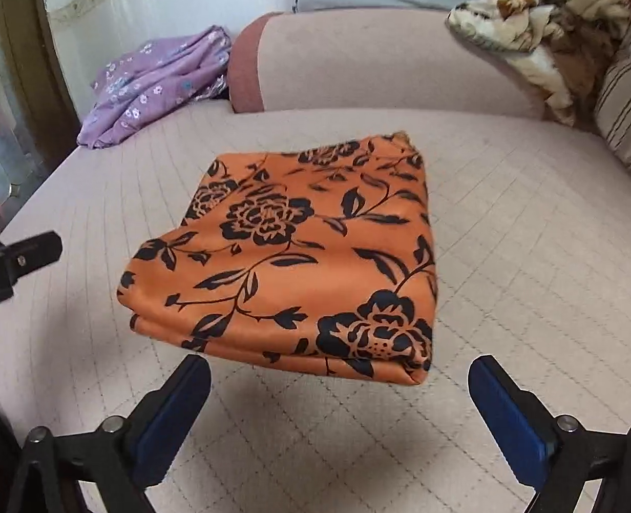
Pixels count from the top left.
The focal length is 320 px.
Is pixel (x=282, y=331) less than 14 inches out from the lens?
=> yes
Where along the depth axis is pixel (x=445, y=219), counting from the camera? Roughly is fine.
=> Roughly 13 inches from the viewpoint.
Find which of pixel (x=562, y=317) and pixel (x=584, y=252) lies farther from the camera.
=> Pixel (x=584, y=252) is deeper.
